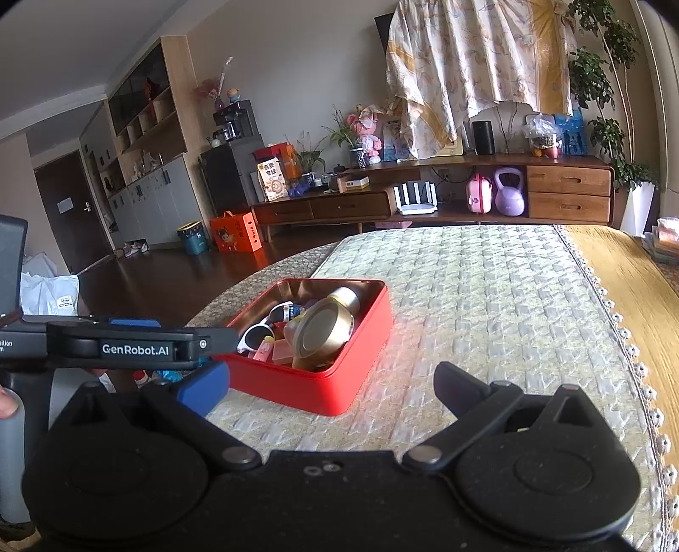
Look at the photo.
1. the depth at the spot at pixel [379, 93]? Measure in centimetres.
The distance between the lens and the spot at pixel [379, 93] is 175.3 cm.
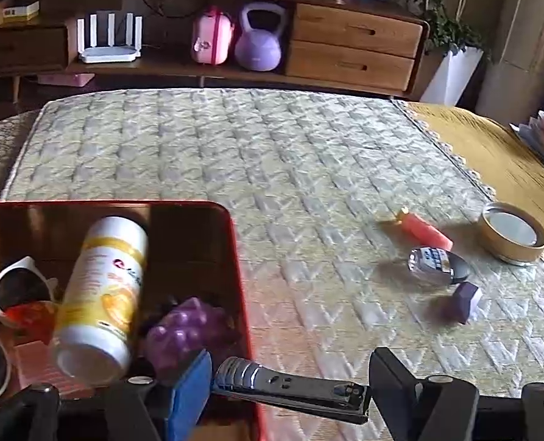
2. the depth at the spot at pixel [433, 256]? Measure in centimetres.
The distance between the lens and the spot at pixel [433, 256] is 35.6 cm.
